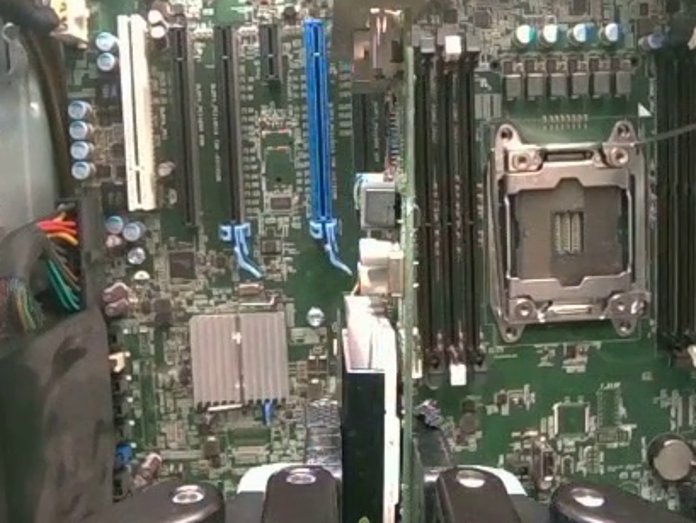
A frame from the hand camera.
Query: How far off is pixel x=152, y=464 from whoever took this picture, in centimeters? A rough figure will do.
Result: Somewhere near 32 cm.
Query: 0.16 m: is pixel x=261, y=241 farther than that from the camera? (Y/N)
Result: Y
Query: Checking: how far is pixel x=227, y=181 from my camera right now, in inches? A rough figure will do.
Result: That's 12 in.
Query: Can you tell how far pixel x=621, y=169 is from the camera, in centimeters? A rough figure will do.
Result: About 31 cm from the camera.
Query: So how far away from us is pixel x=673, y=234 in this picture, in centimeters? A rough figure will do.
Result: Pixel x=673, y=234 sits about 32 cm away.
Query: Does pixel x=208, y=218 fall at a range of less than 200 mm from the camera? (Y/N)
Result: N
